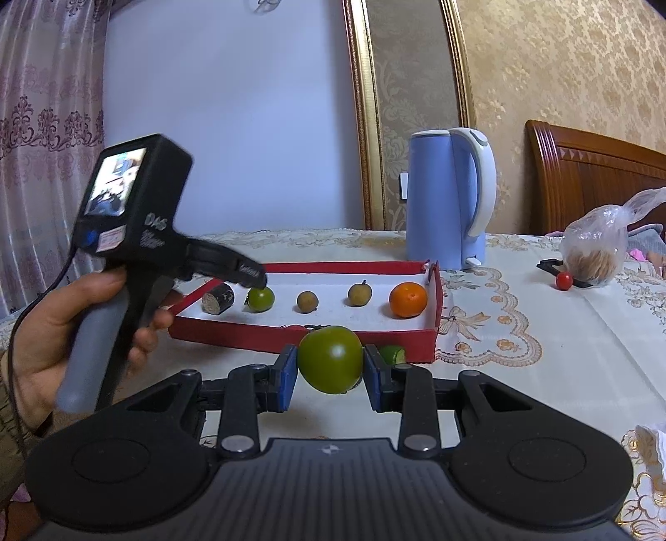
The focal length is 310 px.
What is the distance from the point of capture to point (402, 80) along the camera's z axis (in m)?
0.892

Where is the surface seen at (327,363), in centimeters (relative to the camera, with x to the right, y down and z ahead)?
(-0.1, 3.5, 12.5)

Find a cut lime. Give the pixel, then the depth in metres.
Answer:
(393, 354), 0.247 metres

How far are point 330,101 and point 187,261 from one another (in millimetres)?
1062

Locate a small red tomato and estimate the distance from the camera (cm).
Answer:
(564, 281), 36.3 cm

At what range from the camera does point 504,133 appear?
0.929m

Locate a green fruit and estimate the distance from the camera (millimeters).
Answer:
(260, 299), 396 millimeters

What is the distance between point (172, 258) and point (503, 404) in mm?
187

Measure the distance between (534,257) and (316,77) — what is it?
97.6cm

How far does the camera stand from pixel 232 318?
393mm

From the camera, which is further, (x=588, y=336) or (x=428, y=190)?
(x=428, y=190)

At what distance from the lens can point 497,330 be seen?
0.305 metres

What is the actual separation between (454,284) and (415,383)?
0.383 metres

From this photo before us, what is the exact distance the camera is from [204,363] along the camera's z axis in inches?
11.86

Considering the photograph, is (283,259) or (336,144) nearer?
(283,259)

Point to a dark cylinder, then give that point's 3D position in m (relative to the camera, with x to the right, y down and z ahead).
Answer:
[219,299], at (-0.149, 0.028, 0.402)

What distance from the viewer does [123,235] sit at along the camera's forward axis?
0.472 ft

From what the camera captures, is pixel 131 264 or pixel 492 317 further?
pixel 492 317

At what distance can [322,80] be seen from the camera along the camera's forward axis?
39.48 inches

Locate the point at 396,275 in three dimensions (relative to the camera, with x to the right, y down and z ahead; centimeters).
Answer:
(9.7, -0.3, 44.4)

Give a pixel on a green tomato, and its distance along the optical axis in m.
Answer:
(331, 360), 0.125 m

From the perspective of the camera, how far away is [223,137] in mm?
1121
